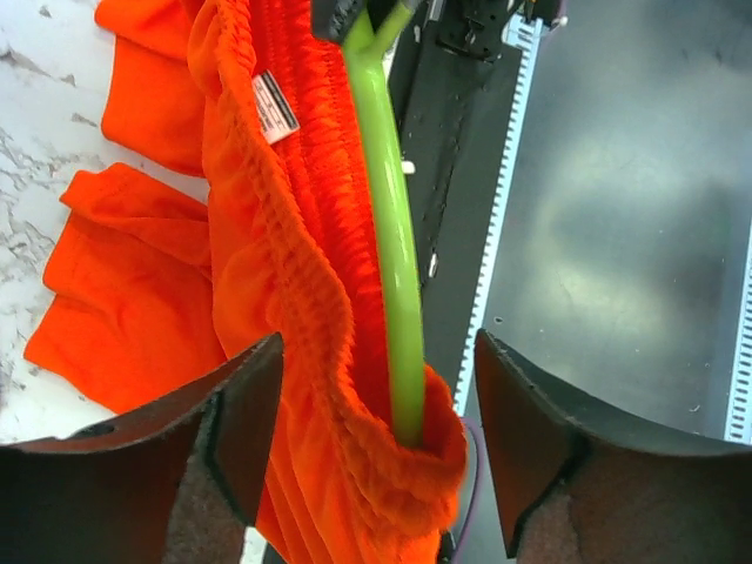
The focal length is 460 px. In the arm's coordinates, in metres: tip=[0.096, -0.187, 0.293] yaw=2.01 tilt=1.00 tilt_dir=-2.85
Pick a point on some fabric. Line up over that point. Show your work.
Fabric: pixel (322, 464)
Where the gripper would land: (377, 341)
Error right in the image ≈ -0.015 m
Error up in the image ≈ -0.046 m
Image right, in the arm's axes = (cos(yaw), sin(yaw)) = (cos(2.01), sin(2.01)) = (-0.425, 0.905)
Image up, in the arm's axes = (-sin(yaw), cos(yaw)) = (-0.905, -0.425)
Move = error right × image right + error up × image up = -0.015 × (-0.425, 0.905) + (-0.046) × (-0.905, -0.425) = (0.048, 0.006) m
New position = tip + move = (0.096, -0.187) + (0.048, 0.006) = (0.144, -0.181) m
Length of the move = √(0.048² + 0.006²) = 0.048 m
Lined up to begin with (within 0.02 m)? 0.048 ≥ 0.02, so no
